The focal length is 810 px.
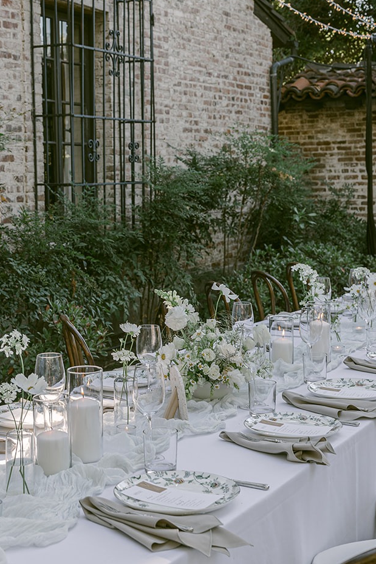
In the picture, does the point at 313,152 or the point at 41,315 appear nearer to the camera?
the point at 41,315

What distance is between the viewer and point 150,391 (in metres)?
2.32

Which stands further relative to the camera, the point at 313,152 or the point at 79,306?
the point at 313,152

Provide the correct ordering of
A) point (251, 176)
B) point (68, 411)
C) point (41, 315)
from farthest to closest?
1. point (251, 176)
2. point (41, 315)
3. point (68, 411)

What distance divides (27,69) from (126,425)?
3.88 meters

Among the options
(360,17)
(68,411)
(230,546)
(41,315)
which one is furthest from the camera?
(360,17)

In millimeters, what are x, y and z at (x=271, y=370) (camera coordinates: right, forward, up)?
(315, 3057, -329)

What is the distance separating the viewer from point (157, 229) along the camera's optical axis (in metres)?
6.33

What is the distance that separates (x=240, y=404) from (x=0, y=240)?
2.74m

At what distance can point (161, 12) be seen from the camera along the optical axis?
23.4 feet

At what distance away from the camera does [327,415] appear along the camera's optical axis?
2.65 metres

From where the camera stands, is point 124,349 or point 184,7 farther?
point 184,7

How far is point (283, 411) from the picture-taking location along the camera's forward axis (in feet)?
8.81

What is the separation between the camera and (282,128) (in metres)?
10.1

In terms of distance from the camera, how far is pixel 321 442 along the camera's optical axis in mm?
2320

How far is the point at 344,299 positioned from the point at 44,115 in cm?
260

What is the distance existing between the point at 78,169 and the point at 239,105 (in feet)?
8.24

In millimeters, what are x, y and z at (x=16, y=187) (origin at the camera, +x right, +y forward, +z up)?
(-1201, 5646, 659)

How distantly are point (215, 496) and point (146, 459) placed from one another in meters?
0.25

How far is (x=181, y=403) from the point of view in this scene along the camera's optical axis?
8.44 feet

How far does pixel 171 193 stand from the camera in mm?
6330

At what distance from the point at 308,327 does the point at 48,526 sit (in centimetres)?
158

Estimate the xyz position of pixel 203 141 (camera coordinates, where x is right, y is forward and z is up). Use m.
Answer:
(0.15, 7.82, 1.37)
